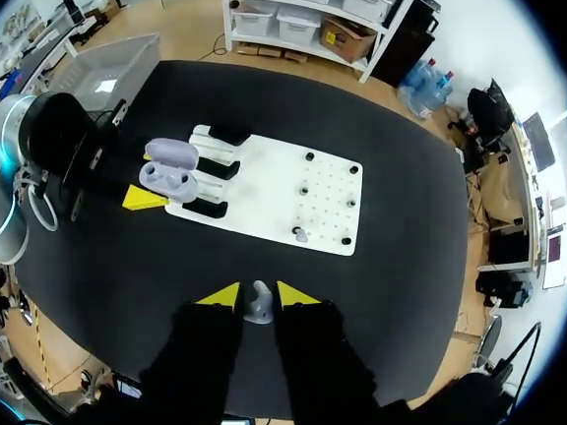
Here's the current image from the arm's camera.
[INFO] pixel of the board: <329, 200>
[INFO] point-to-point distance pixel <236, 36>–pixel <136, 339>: 184 cm
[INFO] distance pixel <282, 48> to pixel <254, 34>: 26 cm
